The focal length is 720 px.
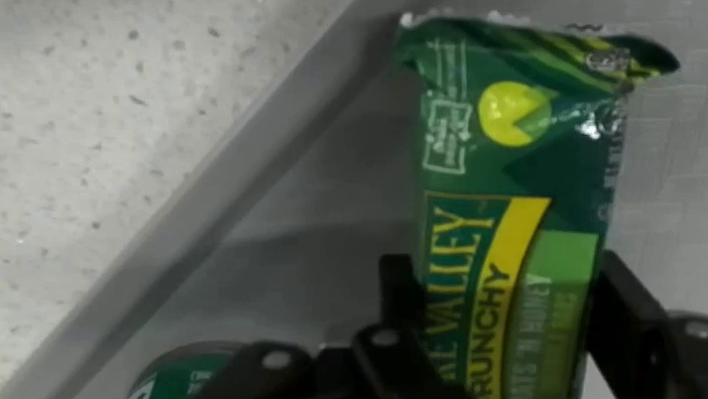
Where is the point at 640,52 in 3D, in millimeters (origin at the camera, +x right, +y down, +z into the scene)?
(51, -26, 128)

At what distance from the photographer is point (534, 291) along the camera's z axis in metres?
0.144

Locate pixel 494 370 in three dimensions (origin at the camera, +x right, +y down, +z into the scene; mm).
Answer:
(30, 36, 151)

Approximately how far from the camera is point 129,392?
22.1cm

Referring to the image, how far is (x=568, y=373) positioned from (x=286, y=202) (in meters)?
0.081

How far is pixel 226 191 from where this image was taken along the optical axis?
0.168m

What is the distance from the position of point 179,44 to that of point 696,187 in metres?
0.135

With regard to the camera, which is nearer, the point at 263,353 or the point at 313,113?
the point at 263,353

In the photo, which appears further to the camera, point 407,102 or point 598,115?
point 407,102

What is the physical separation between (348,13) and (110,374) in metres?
0.134

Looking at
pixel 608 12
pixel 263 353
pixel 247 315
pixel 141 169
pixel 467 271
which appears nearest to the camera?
pixel 263 353

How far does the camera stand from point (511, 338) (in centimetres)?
14.8

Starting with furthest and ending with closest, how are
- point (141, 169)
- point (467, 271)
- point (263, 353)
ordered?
point (141, 169) → point (467, 271) → point (263, 353)

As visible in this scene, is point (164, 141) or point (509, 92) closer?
point (509, 92)

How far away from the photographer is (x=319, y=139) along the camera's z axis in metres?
0.179

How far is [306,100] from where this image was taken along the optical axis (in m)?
0.158

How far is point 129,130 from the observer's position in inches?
7.06

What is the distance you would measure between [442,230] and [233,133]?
5.3 cm

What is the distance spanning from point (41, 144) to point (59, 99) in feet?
0.045

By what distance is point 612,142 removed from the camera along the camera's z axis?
5.21 inches

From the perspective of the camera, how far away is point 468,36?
0.422 feet

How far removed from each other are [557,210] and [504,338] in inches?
1.17

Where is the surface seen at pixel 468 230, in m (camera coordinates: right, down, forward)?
(0.022, 0.006, 0.140)
